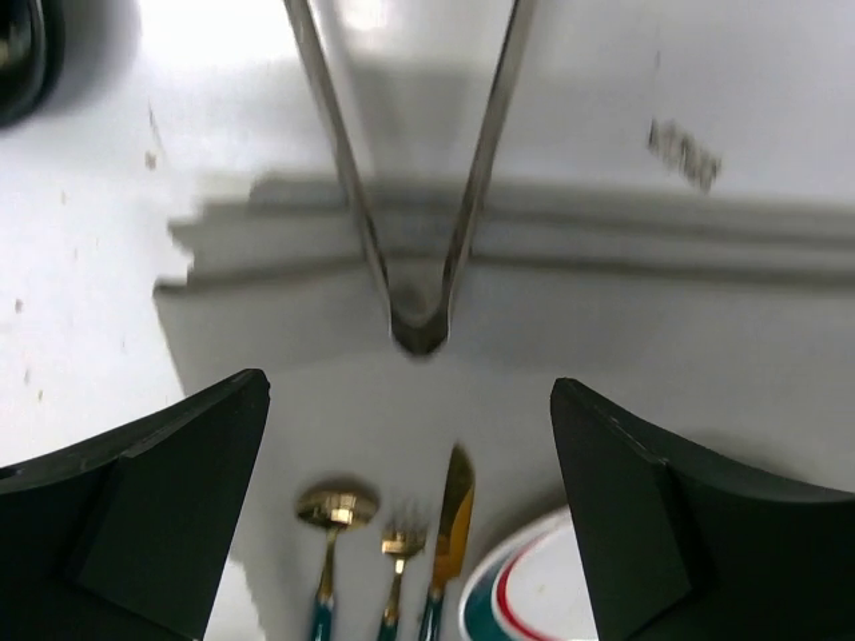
### Left or right: which way must the jaws travel to line up with the plate at (x=527, y=593)? Reply in plain English.
In this image, the plate at (x=527, y=593) sits on the gripper's right.

